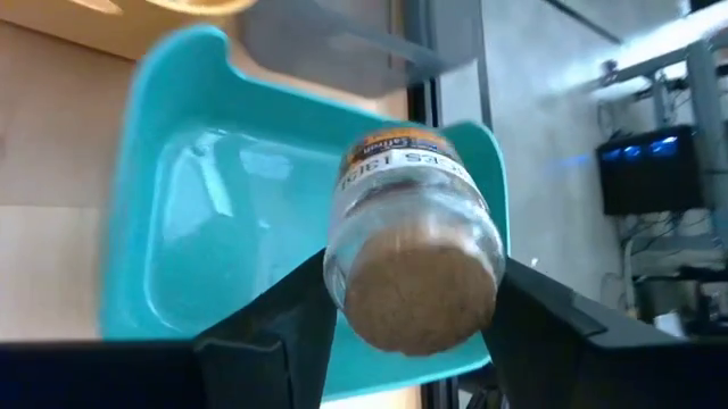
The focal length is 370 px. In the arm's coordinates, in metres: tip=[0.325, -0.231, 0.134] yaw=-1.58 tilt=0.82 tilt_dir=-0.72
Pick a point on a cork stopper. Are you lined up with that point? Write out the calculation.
Cork stopper: at (421, 289)
Where the gripper would land if lowered vertically: (245, 278)
Gap right in the picture ≈ -0.020 m, ignoring height (the point only appears right of the landing spot because of the viewpoint)
Gap up in the picture ≈ -0.007 m
Picture right, in the arm's axes = (cos(yaw), sin(yaw)) = (cos(-1.58), sin(-1.58)) = (-0.009, -1.000)
Picture up, in the arm's axes = (-sin(yaw), cos(yaw)) = (1.000, -0.009)
Move = gap right × picture right + gap up × picture up = -0.020 × (-0.009, -1.000) + (-0.007) × (1.000, -0.009) = (-0.007, 0.020) m
Goal = tip + move = (0.325, -0.231) + (-0.007, 0.020) = (0.318, -0.211) m
Length of the move = √((-0.007)² + 0.020²) = 0.021 m
Lined up (within 0.02 m)? 0.021 ≥ 0.02, so no
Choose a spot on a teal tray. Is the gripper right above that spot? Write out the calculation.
Teal tray: at (236, 141)
Where the gripper would land if lowered vertically: (245, 278)
Gap right in the picture ≈ -0.012 m
Gap up in the picture ≈ 0.082 m
Picture right, in the arm's axes = (cos(yaw), sin(yaw)) = (cos(-1.58), sin(-1.58)) = (-0.009, -1.000)
Picture up, in the arm's axes = (-sin(yaw), cos(yaw)) = (1.000, -0.009)
Move = gap right × picture right + gap up × picture up = -0.012 × (-0.009, -1.000) + 0.082 × (1.000, -0.009) = (0.082, 0.011) m
Goal = tip + move = (0.325, -0.231) + (0.082, 0.011) = (0.407, -0.220) m
Length of the move = √(0.082² + 0.011²) = 0.083 m
Lined up (within 0.02 m)? 0.083 ≥ 0.02, so no
